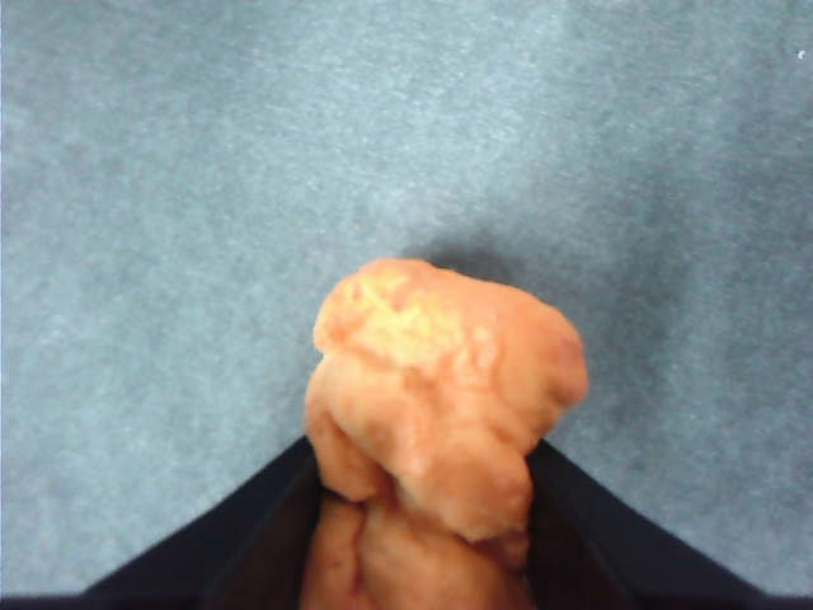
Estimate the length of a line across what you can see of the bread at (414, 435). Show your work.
Physical size ≈ 4.0 cm
Endpoints: (306, 432), (539, 439)
Size in the image = √((539 − 306)² + (439 − 432)²) = 233 px
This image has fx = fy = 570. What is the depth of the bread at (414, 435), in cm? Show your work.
Distance = focal length × physical size / size in the image = 570 × 4.0 / 233 = 9.8 cm
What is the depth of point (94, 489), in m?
0.143
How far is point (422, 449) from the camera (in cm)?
8.7
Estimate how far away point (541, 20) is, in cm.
14.3
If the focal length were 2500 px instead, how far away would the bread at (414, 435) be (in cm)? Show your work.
Distance = focal length × physical size / size in the image = 2500 × 4.0 / 233 = 42.9 cm
